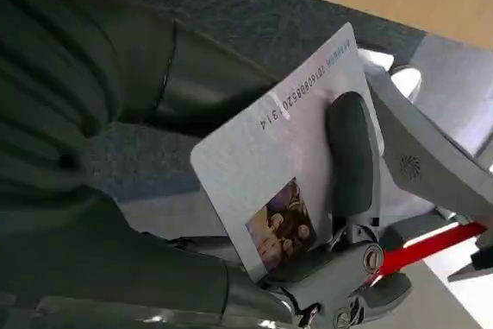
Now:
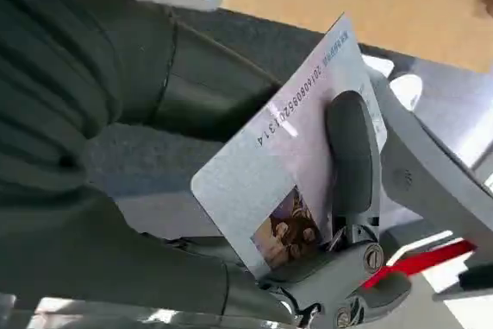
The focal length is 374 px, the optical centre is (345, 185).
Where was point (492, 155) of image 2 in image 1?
[491, 145]
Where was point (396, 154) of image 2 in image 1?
[402, 141]
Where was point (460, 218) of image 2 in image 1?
[469, 200]
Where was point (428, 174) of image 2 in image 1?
[435, 160]
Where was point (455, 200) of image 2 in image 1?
[463, 184]
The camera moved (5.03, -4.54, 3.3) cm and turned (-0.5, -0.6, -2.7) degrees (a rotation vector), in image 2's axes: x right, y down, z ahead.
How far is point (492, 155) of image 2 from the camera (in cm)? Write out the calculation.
Match in image 1: (491, 145)
Lens distortion: small
Without the rotation = (491, 145) rotated by (0.5, 0.6, 2.7) degrees = (497, 149)
Shift in y = 149 − 155 = -6 px, too small to triangulate
Estimated depth ≈ 329.1 cm
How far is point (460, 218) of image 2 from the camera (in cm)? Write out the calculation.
Match in image 1: (469, 200)
Lens distortion: small
Without the rotation = (469, 200) rotated by (0.5, 0.6, 2.7) degrees = (473, 203)
Shift in y = 203 − 218 = -15 px
Pixels from centre = 203 − 185 = 18 px
Depth = (focal length × move down − pixels from centre × move ahead) / shift = (374 × (-4.54) − 18 × 3.3) / (-15) = (-1697.96 − 59.4) / (-15) = -1757.36 / (-15) = 117.2 cm
